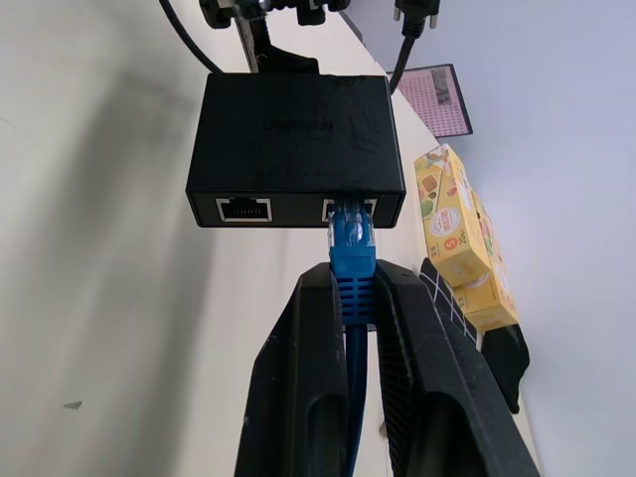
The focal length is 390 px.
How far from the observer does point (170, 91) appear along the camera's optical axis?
0.254 meters

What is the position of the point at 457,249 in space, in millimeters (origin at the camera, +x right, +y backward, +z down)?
(168, -459, 13)

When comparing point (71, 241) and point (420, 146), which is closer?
point (71, 241)

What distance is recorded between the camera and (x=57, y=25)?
206 millimetres

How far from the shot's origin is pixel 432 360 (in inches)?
2.43

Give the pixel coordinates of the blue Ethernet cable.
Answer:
(352, 260)

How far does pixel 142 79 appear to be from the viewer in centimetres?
23.9

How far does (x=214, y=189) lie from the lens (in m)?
0.111

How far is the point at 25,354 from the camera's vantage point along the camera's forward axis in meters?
0.141

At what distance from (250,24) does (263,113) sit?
7.3 centimetres

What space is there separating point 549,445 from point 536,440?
0.016 meters

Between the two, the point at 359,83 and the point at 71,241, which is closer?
the point at 359,83

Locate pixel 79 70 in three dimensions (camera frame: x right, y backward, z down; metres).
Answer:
(-0.124, -0.206, -0.089)

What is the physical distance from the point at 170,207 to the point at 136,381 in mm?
94

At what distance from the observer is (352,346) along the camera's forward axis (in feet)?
0.296

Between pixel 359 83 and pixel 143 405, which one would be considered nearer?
pixel 359 83

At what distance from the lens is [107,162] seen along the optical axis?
198 mm

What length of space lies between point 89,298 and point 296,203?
0.363ft
